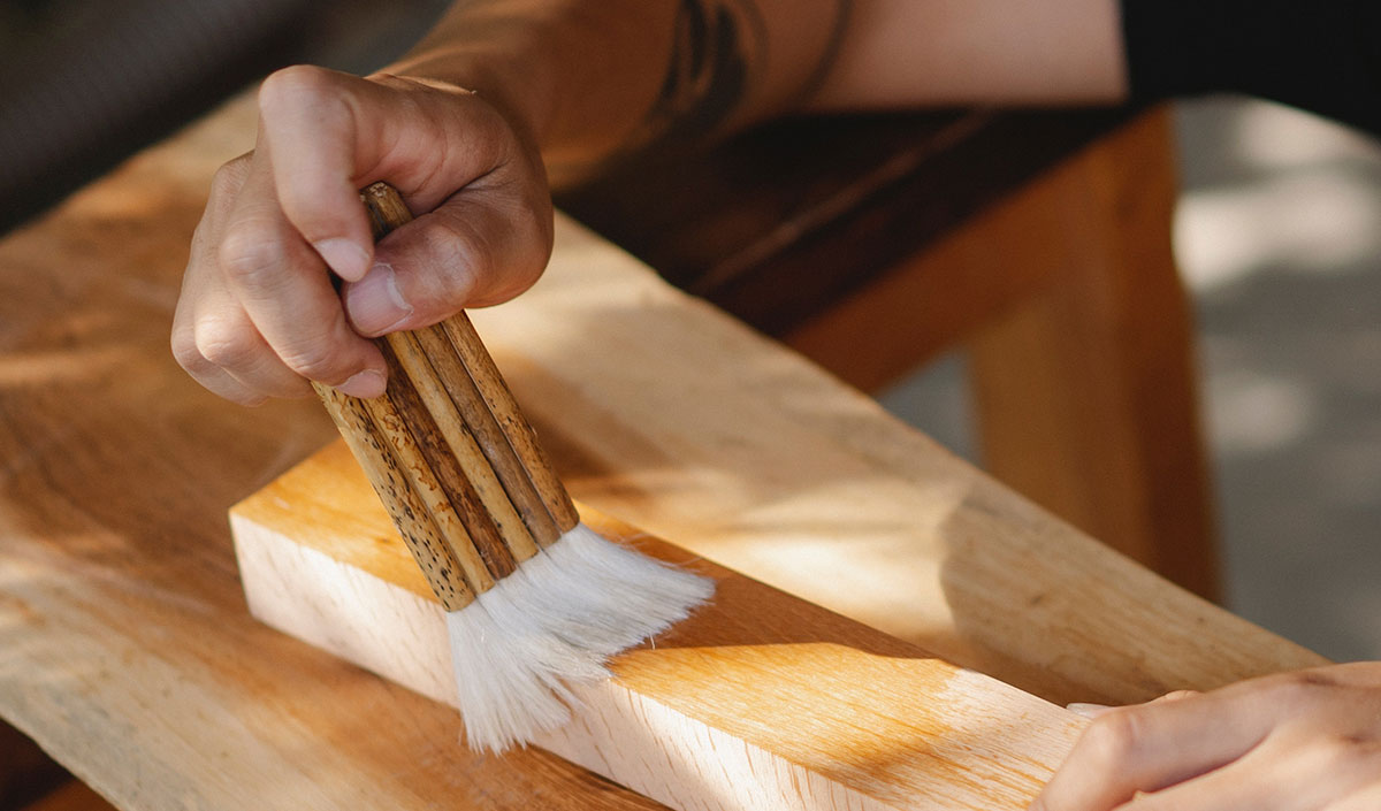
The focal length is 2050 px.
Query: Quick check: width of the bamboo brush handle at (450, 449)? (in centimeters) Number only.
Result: 4.2
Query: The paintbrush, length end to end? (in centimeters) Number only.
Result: 14.4
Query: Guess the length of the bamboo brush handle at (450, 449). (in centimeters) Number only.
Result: 10.6
